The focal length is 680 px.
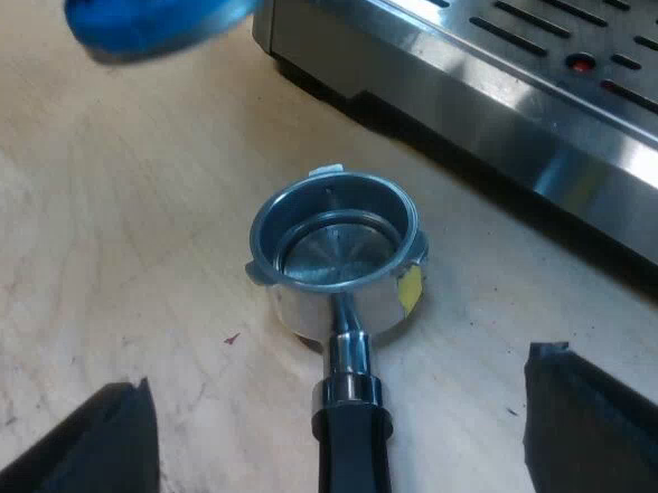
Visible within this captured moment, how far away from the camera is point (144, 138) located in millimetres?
335

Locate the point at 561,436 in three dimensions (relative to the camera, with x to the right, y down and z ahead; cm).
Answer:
(3.3, 2.7, 9.9)

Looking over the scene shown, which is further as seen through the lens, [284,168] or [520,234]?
[284,168]

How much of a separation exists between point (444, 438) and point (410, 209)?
7.9 centimetres

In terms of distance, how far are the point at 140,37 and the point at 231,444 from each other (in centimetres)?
13.9

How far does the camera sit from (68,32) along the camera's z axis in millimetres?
398

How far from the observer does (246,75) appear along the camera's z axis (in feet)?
1.187

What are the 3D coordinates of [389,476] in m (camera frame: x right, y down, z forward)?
(0.020, 0.075, 0.221)

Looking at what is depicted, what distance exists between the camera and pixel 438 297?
26.4 cm

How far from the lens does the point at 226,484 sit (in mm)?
223

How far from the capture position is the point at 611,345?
245 mm

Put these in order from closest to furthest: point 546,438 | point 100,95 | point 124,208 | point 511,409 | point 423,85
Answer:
point 546,438
point 511,409
point 423,85
point 124,208
point 100,95

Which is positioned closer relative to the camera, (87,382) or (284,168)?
(87,382)

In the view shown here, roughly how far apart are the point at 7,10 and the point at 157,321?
0.263 meters

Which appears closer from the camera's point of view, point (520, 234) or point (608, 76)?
point (608, 76)

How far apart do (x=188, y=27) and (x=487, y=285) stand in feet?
0.522

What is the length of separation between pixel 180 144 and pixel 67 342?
0.371 feet

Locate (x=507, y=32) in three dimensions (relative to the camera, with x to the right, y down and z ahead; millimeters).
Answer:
(70, -84, 274)

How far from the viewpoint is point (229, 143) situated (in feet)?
1.078

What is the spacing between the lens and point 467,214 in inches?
11.39

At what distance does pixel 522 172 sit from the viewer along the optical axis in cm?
26.1

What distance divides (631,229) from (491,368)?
6.7cm

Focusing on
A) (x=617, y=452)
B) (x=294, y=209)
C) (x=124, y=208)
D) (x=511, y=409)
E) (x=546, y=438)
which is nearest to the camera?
(x=617, y=452)
